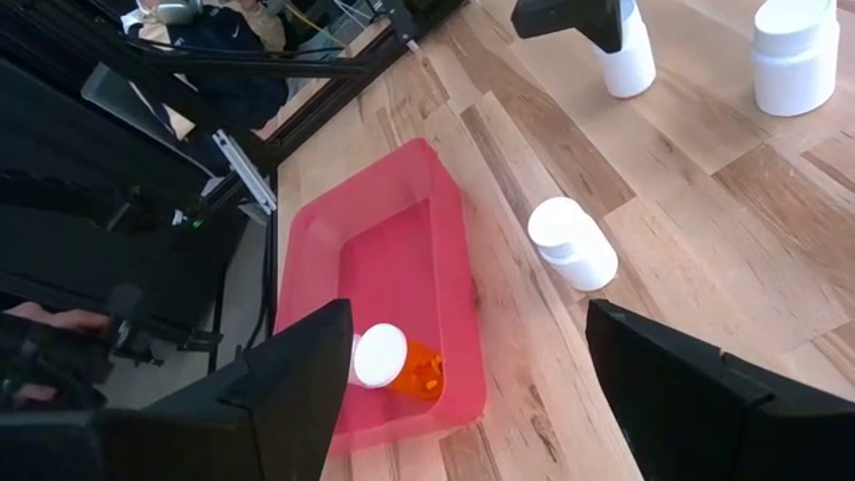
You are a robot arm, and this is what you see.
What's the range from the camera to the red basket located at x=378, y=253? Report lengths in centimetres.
Roughly 47.4 cm.
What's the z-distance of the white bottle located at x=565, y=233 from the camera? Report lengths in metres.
0.265 m, roughly.
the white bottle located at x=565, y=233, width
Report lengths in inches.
My estimate is 1.5 in.
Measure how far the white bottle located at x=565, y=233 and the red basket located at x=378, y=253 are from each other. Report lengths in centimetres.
25.3 cm
